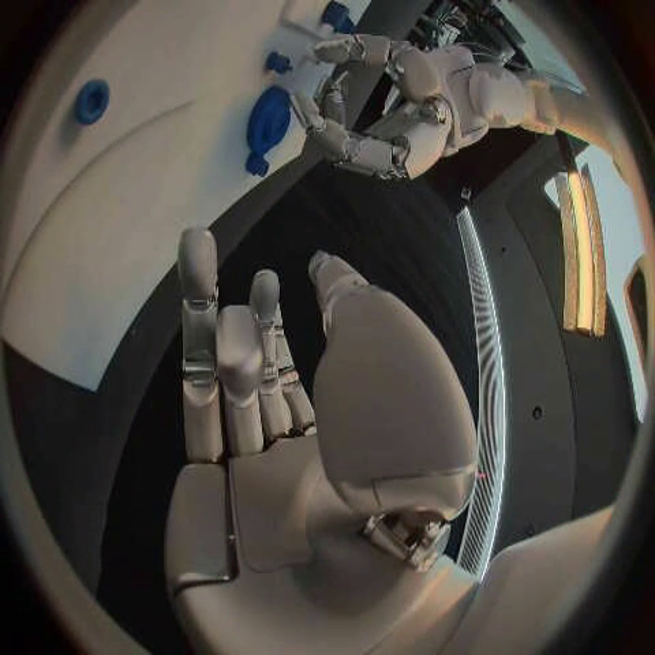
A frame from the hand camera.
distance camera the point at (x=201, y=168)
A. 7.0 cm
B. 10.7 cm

B.

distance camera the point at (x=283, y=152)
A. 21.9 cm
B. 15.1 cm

A.

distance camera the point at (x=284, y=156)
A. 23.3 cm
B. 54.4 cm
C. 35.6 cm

A.

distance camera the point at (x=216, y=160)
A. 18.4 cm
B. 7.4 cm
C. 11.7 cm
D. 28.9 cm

C.

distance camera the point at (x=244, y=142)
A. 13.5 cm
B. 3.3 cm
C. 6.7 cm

A.

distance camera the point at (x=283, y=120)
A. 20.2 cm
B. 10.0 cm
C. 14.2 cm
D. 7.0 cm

C.

